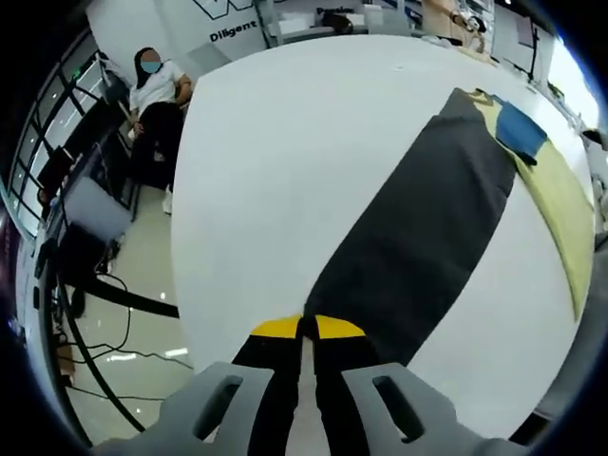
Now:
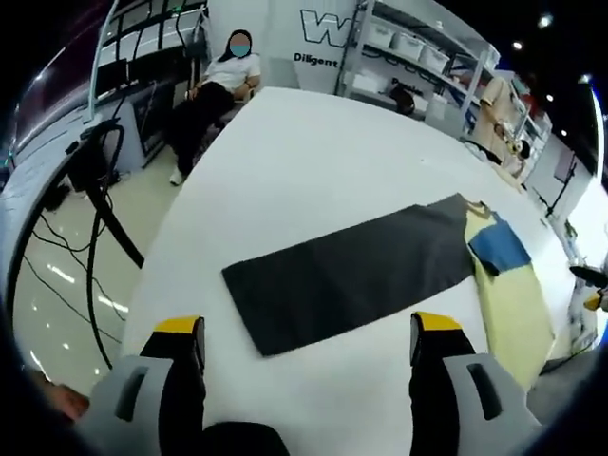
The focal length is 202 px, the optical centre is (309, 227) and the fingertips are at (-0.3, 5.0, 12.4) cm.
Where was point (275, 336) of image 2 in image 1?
[392, 354]
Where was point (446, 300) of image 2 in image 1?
[512, 212]
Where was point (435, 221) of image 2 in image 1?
[458, 127]
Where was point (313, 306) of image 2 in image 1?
[408, 294]
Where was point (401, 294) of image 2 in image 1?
[477, 228]
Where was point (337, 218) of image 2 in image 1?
[369, 169]
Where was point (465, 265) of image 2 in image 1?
[507, 164]
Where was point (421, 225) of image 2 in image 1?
[450, 137]
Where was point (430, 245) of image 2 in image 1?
[470, 156]
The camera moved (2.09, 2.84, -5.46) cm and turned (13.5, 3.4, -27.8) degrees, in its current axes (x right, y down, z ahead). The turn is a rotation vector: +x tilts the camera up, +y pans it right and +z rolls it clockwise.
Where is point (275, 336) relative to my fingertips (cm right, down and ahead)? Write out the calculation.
Match in image 1: (392, 354)
Lens distortion: too large to triangulate
Estimated depth ≈ 14.3 cm
Right of the camera ≈ -2.7 cm
Down from the camera ≈ 8.7 cm
Offset = (right, down, depth) - fingertips = (-2.7, 8.7, 14.3) - (-0.3, 5.0, 12.4) = (-2.4, 3.7, 1.9) cm
Between the fingers? no
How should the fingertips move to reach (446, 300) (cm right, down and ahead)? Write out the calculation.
Match in image 1: (512, 212)
Lens distortion: too large to triangulate
Estimated depth ≈ 18.7 cm
Right of the camera ≈ 16.2 cm
Down from the camera ≈ 8.6 cm
Offset = (right, down, depth) - fingertips = (16.2, 8.6, 18.7) - (-0.3, 5.0, 12.4) = (16.5, 3.6, 6.3) cm
Between the fingers? no
